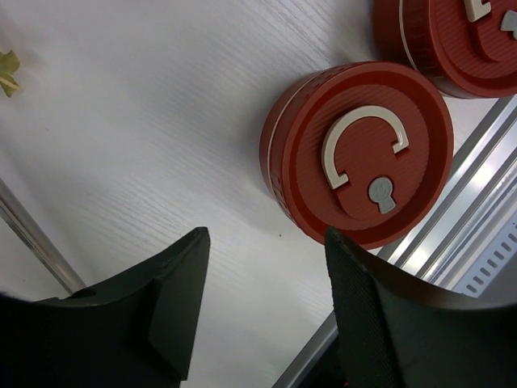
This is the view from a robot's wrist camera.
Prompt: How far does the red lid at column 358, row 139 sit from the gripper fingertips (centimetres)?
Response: Roughly 8.2cm

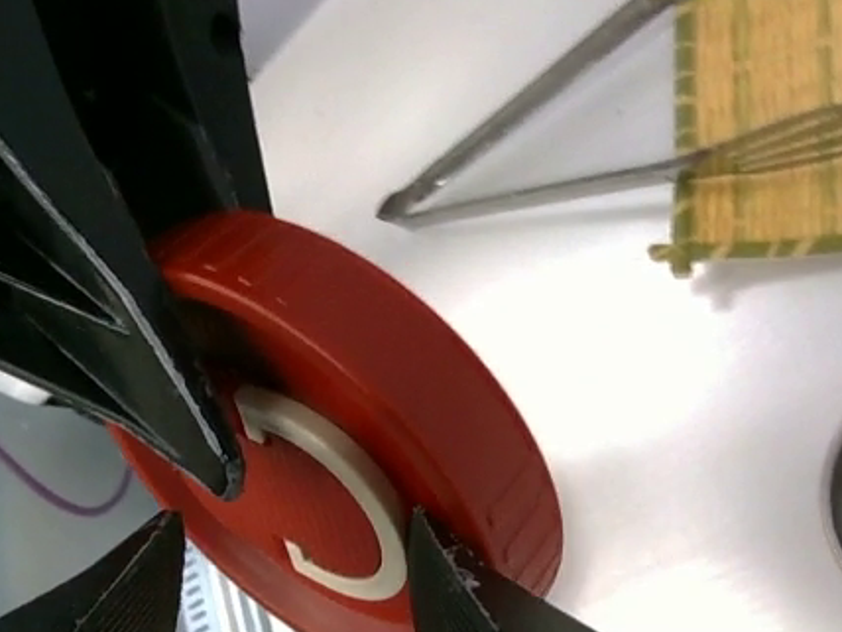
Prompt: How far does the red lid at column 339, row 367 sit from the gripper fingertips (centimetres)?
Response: Roughly 4.2cm

